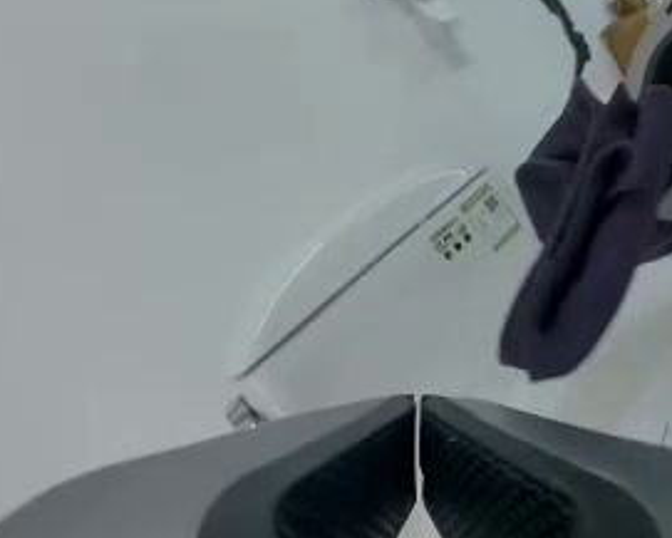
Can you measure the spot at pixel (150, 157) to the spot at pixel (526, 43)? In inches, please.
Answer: 39.0 in
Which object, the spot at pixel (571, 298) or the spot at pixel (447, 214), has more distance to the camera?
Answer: The spot at pixel (447, 214)
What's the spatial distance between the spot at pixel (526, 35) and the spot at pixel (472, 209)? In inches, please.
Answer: 32.8 in
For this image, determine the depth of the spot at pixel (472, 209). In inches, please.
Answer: 16.0 in
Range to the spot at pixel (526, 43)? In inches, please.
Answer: 33.3 in
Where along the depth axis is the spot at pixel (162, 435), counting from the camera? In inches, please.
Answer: 23.8 in
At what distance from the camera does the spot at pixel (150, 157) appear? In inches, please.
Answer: 23.9 in
